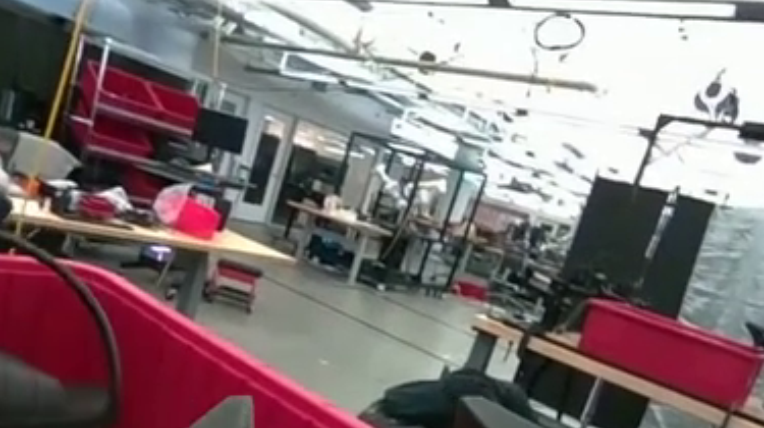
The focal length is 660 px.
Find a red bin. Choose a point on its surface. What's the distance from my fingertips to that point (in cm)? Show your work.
Where the fingertips would meet: pixel (354, 419), depth ≈ 10.9 cm
Red bin: pixel (679, 355), depth ≈ 243.8 cm
Ahead = object depth - fingertip depth = 243.8 - 10.9 = 232.9 cm
Right of the fingertips ≈ 144.0 cm
Down from the fingertips ≈ 16.1 cm
Distance = √(ahead² + right² + down²) = √(232.9² + 144.0² + 16.1²) = 274.3 cm
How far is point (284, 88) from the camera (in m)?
6.255
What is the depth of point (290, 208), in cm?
641.5
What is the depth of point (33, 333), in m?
0.606
